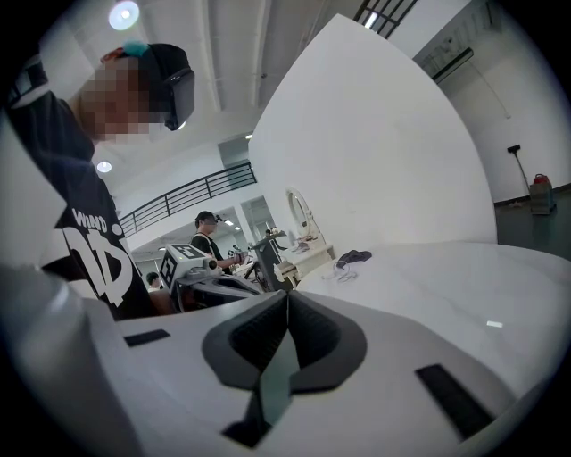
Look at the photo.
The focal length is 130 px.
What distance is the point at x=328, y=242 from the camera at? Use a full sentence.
The range from the camera to the point at x=328, y=242 is 51.6 inches.

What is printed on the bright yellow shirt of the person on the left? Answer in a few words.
The shirt is black, with white lettering.

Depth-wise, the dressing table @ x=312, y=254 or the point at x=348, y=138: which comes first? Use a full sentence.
Of the dressing table @ x=312, y=254 and the point at x=348, y=138, the camera is closer to the point at x=348, y=138.

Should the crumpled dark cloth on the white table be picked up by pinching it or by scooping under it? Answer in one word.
Pinching

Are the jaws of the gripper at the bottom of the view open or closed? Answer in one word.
Closed

